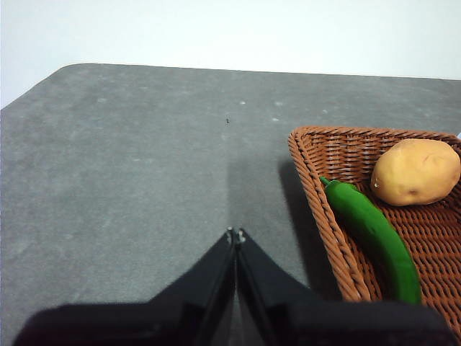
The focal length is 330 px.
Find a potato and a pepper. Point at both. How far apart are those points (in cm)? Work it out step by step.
Potato: at (415, 171), depth ≈ 29.4 cm
Pepper: at (372, 234), depth ≈ 25.6 cm
Gap across the image ≈ 7.3 cm
Depth gap = 29.4 - 25.6 = 3.8 cm
Distance = sqrt(gap across the image^2 + depth gap^2) = sqrt(7.3^2 + 3.8^2) = 8.2 cm
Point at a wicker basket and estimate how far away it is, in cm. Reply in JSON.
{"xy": [322, 205], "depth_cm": 25.1}
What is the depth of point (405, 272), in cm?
22.8
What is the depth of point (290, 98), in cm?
60.5
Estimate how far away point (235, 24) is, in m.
0.679
